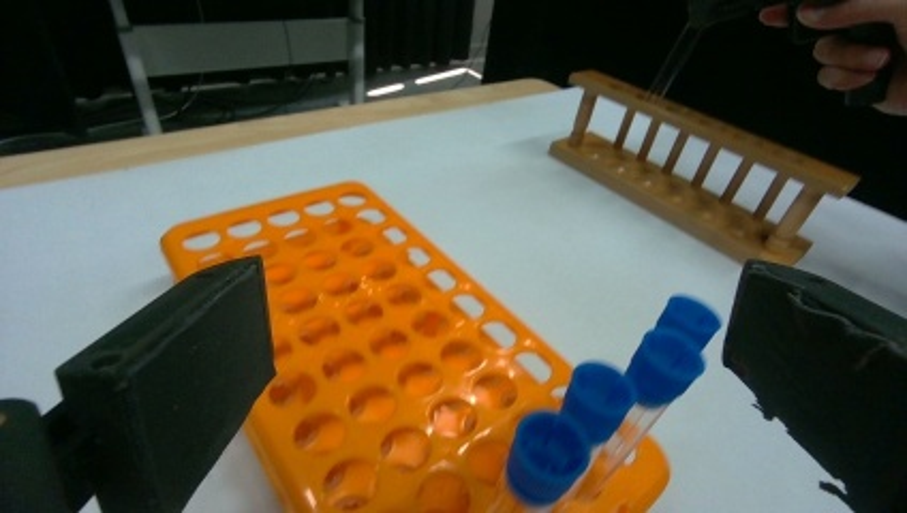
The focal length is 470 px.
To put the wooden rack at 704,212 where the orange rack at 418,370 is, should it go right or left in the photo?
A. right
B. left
B
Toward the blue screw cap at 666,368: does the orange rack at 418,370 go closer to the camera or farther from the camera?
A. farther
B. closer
B
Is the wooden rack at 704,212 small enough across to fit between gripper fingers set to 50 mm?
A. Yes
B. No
B
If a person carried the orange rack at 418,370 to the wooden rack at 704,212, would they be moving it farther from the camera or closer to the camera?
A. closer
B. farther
B
